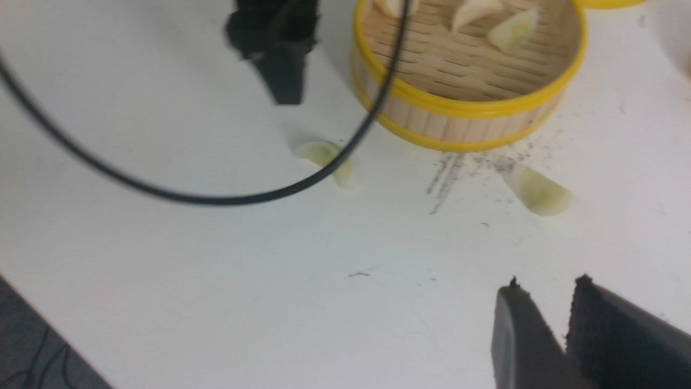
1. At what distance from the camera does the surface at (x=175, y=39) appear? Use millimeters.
Approximately 553 millimeters.
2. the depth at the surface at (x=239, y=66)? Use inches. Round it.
I'd say 21 inches.
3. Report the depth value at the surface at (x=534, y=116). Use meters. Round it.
It's about 0.46 meters away.
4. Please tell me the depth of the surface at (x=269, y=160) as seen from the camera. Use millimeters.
Estimated at 476 millimeters.
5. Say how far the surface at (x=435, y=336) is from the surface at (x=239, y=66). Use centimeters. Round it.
Looks like 35 centimeters.
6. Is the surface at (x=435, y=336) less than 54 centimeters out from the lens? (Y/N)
Y
